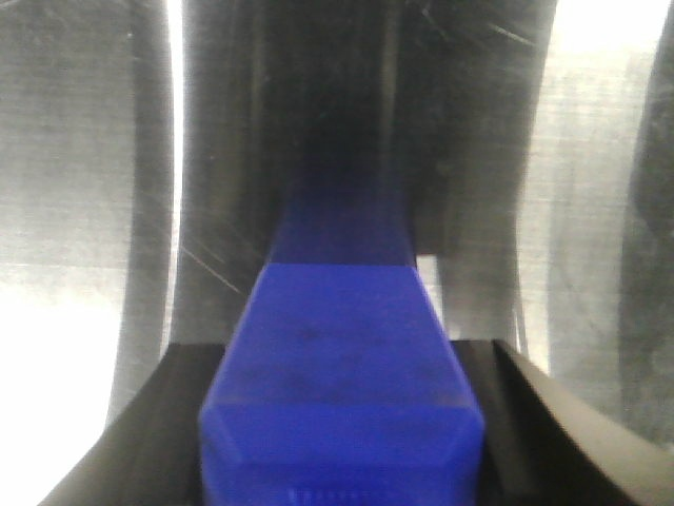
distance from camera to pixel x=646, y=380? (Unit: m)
It's about 0.150 m away.
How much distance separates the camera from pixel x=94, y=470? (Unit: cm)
The camera is 7.2 cm from pixel x=94, y=470.
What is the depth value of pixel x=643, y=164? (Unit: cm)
The camera is 13.5 cm from pixel x=643, y=164.
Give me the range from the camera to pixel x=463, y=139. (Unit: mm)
It's roughly 133 mm from the lens.
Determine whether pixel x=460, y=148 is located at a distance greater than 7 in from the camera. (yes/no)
No.
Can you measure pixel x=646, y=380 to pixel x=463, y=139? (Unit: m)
About 0.089 m.
